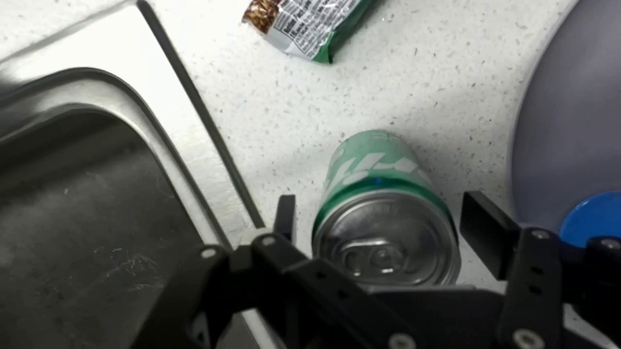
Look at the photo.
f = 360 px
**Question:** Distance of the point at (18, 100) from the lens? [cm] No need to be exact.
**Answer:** 23 cm

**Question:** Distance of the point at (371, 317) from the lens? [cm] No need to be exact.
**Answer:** 8 cm

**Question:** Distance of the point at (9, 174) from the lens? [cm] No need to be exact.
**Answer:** 25 cm

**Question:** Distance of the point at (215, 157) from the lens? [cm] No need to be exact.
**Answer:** 24 cm

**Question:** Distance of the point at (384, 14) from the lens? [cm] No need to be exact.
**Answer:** 20 cm

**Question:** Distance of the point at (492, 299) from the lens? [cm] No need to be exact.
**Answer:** 9 cm

